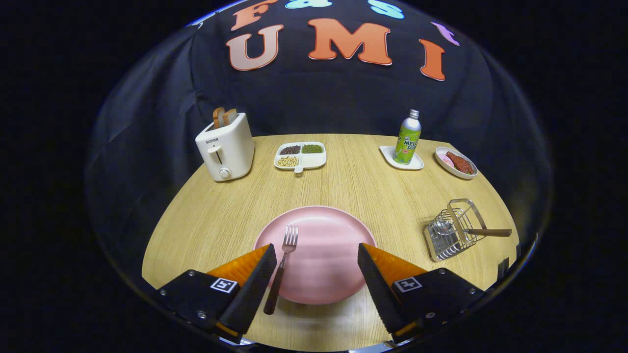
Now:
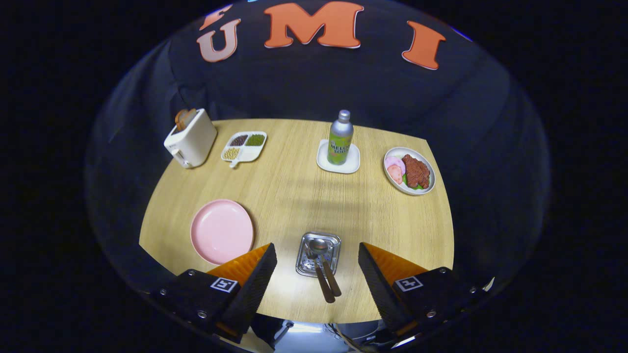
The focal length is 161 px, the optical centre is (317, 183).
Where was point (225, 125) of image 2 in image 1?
[261, 140]
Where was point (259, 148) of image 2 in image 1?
[322, 154]
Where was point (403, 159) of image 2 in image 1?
[447, 155]
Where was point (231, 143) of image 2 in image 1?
[282, 152]
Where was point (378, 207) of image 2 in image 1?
[454, 192]
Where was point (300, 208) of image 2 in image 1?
[399, 204]
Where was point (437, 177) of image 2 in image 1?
[474, 166]
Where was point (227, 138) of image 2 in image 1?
[274, 149]
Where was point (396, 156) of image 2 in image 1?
[442, 154]
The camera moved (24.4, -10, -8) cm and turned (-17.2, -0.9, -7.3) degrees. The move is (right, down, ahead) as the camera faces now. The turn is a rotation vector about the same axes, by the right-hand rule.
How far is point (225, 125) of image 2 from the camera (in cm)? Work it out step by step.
Same point in image 1: (261, 140)
Lens distortion: too large to triangulate
Estimated depth ≈ 62.5 cm
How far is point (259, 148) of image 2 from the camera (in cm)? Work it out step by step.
Same point in image 1: (322, 154)
Lens distortion: too large to triangulate
Estimated depth ≈ 52.0 cm
